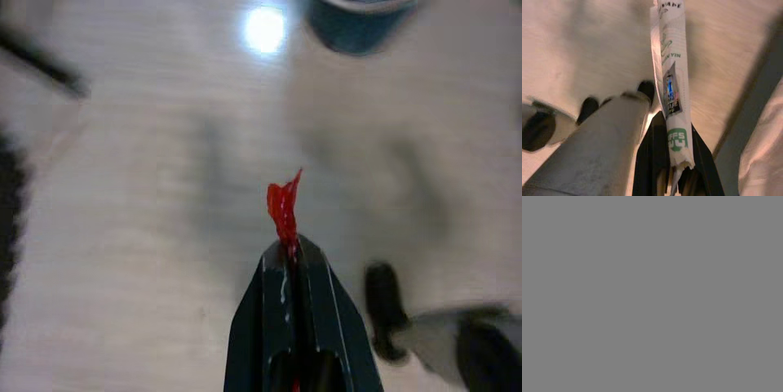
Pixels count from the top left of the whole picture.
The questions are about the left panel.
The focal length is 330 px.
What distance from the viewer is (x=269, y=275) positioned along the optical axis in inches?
3.27

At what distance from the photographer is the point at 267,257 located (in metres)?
0.091

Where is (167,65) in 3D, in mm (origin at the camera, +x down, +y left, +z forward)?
(-273, 202, 690)

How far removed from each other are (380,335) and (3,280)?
1.979 ft

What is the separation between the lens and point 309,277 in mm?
81

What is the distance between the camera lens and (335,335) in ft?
0.228

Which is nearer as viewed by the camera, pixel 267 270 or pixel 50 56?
pixel 267 270

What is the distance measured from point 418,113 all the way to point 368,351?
69.6cm

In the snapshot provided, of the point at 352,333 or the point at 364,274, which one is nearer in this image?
the point at 352,333

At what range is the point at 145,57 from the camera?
2.281 ft

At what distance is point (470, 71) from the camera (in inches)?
27.17

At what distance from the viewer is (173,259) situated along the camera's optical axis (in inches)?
22.65

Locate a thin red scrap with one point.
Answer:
[283,206]

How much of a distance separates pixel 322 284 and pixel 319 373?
0.065 ft

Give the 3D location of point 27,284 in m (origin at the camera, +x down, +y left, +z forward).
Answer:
(0.147, 0.397, 0.552)

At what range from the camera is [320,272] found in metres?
0.083

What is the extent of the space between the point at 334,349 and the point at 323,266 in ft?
0.073

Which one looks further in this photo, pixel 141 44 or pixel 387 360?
pixel 141 44
